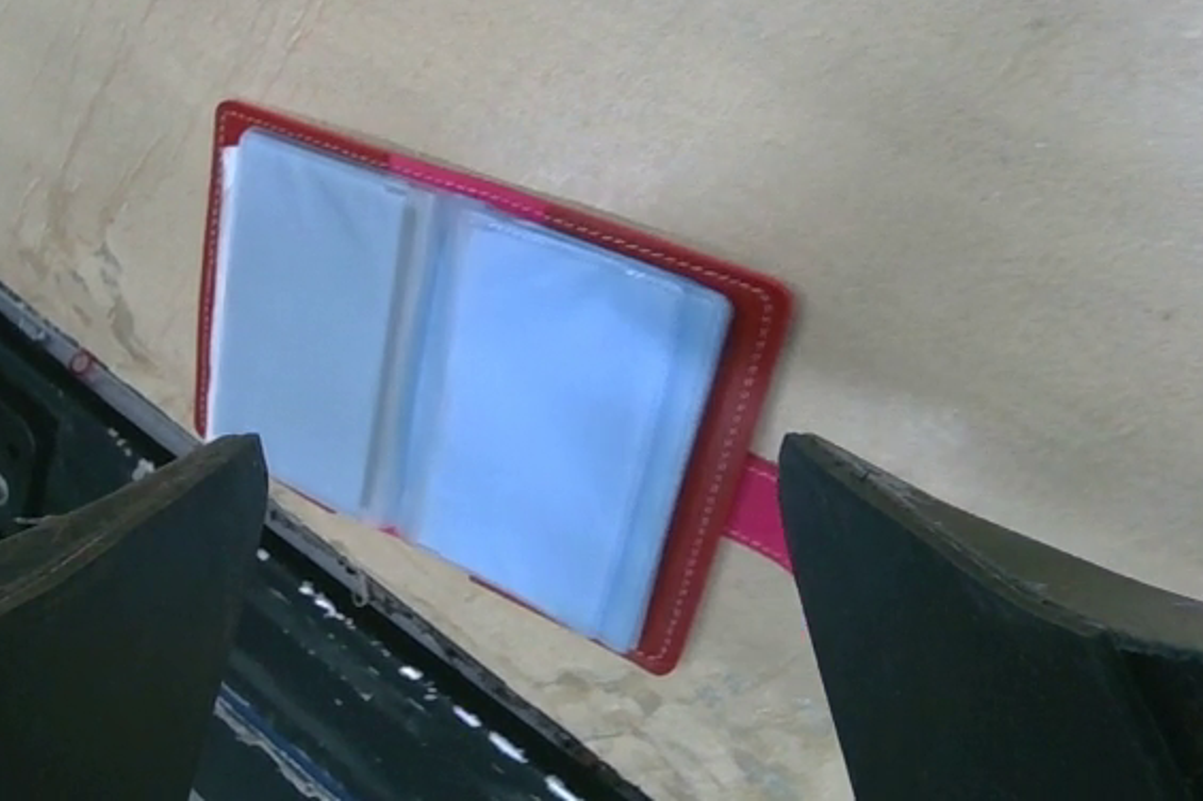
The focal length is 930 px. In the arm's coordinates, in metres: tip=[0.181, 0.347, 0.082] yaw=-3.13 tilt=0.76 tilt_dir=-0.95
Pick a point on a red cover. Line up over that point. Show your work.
Red cover: pixel (720, 469)
Where the gripper would land: (651, 372)
Error right in the image ≈ 0.014 m
Error up in the image ≈ -0.022 m
Image right, in the arm's axes = (cos(yaw), sin(yaw)) = (cos(-3.13), sin(-3.13)) = (-1.000, -0.012)
Image up, in the arm's axes = (-sin(yaw), cos(yaw)) = (0.012, -1.000)
Move = error right × image right + error up × image up = 0.014 × (-1.000, -0.012) + (-0.022) × (0.012, -1.000) = (-0.014, 0.022) m
New position = tip + move = (0.181, 0.347) + (-0.014, 0.022) = (0.167, 0.369) m
Distance to move = √((-0.014)² + 0.022²) = 0.026 m
Lined up already (within 0.02 m)? 0.026 ≥ 0.02, so no
